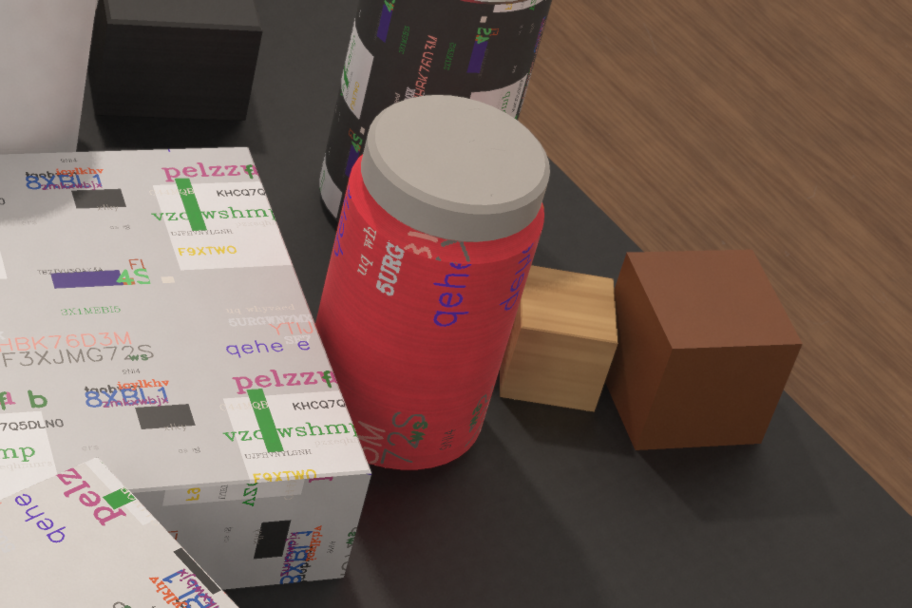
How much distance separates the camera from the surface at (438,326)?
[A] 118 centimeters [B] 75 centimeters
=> B
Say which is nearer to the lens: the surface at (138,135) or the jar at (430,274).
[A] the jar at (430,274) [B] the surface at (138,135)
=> A
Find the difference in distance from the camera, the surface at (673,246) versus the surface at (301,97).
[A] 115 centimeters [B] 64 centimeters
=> A
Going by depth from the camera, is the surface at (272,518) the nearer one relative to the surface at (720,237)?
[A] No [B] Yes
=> B
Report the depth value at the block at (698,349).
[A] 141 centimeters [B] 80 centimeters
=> B
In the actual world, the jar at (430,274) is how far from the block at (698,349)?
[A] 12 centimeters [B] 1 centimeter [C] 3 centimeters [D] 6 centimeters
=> A
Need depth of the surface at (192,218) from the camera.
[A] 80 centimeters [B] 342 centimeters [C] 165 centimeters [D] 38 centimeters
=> A
